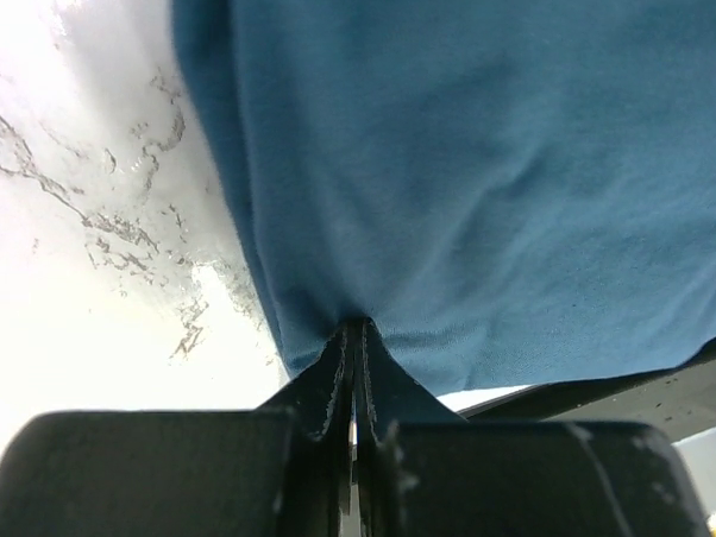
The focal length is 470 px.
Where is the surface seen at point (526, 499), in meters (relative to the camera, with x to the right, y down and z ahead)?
(0.011, 0.015, 0.030)

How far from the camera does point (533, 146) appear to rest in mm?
115

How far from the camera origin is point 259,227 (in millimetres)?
114

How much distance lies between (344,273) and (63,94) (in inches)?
2.95

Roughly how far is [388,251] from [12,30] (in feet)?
0.295

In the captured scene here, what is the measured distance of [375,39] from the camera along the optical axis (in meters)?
0.092

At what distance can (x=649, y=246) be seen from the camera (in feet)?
0.501

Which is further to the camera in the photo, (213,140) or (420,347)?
(420,347)

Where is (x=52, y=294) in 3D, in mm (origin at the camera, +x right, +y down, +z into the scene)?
(-75, 6, 113)

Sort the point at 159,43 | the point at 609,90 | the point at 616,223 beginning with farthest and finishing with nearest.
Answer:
the point at 616,223 > the point at 609,90 > the point at 159,43

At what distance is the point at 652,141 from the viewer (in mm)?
122

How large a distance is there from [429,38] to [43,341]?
121 millimetres

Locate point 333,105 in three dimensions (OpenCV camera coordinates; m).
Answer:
(-0.005, -0.035, 0.099)

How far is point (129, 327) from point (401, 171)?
85mm

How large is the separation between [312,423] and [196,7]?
0.074 meters

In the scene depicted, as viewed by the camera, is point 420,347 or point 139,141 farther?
point 420,347

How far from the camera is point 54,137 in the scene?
90 mm

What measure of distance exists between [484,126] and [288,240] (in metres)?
0.055

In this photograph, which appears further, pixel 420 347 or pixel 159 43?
pixel 420 347

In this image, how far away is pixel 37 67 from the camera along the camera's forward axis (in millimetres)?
82

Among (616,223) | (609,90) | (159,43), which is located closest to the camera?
(159,43)

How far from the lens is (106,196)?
0.101 m

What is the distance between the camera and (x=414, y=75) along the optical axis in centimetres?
9.9
